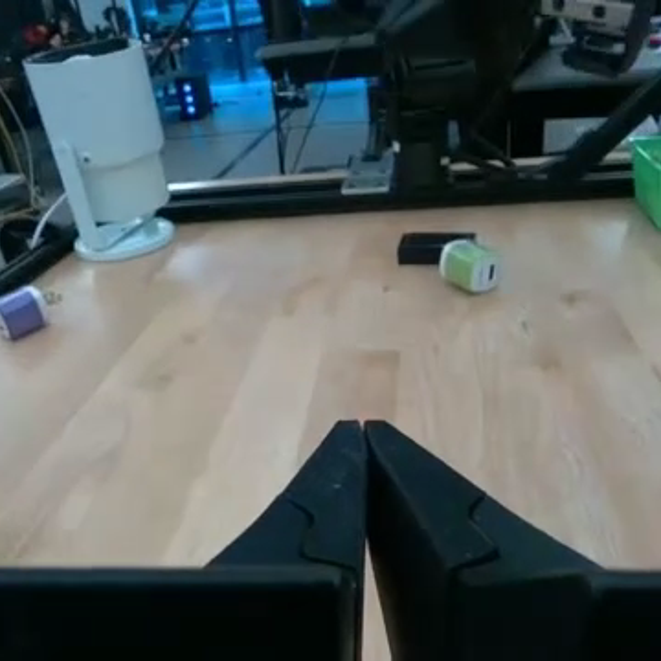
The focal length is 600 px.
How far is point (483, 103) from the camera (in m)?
0.598
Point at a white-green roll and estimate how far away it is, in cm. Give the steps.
Position in the image: (470, 268)
Edges: (441, 251), (497, 279)
Size in pixels = sqrt((497 - 441)**2 + (279 - 251)**2) = 63 px
Physical size ~ 4.5 cm
Depth = focal length * physical size / size in pixels = 600 * 4.5 / 63 = 42.9 cm
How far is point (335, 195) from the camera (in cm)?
62.8
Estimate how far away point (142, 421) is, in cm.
34.1
